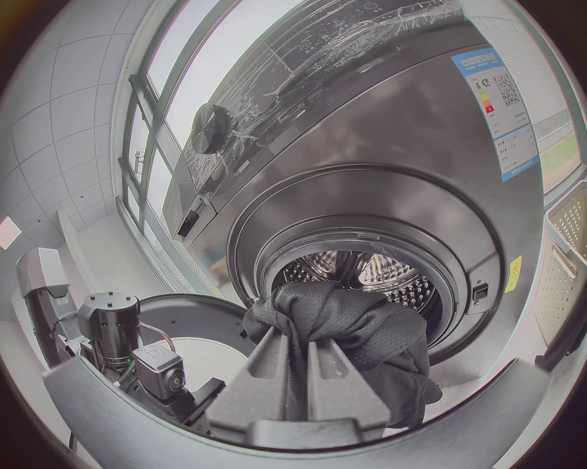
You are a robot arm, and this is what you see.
point <192, 282> distance to camera:
208 centimeters
point <204, 356> distance to camera:
24 centimeters
point <265, 157> distance to camera:
15 centimeters
point <284, 90> distance to camera:
10 centimeters
